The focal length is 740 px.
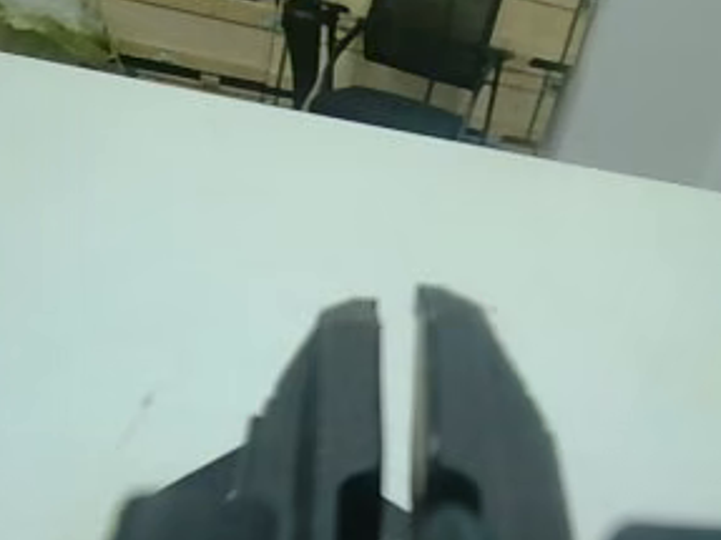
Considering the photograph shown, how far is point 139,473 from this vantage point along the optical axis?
228 mm

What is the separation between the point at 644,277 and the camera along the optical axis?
0.479 m

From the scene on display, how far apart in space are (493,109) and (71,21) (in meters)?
1.661

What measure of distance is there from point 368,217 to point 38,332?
236 millimetres

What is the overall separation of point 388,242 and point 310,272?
0.254ft

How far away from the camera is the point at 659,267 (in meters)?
0.508

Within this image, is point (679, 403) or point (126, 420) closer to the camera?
point (126, 420)

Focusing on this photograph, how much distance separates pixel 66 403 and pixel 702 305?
37.8 cm

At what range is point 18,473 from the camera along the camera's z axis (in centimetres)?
22.0

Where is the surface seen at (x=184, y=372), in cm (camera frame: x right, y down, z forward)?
(-6.7, 3.9, 28.3)

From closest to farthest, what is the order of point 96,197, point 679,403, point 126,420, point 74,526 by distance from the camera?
point 74,526
point 126,420
point 679,403
point 96,197

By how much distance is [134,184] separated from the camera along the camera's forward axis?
0.449m

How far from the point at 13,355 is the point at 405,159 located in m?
0.404

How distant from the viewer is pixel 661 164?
9.997ft

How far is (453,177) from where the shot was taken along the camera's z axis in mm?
605

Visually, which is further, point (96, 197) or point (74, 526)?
point (96, 197)

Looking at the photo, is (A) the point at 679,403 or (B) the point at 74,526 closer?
(B) the point at 74,526

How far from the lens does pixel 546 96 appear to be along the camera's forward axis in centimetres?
327.5

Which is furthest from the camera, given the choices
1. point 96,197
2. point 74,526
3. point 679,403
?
point 96,197

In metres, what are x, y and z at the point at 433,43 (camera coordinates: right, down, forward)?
(0.276, -0.835, 2.903)

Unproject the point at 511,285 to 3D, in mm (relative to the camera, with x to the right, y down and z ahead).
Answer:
(87, 9, 426)

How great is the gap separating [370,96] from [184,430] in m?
2.594

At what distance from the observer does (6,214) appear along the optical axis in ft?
1.240
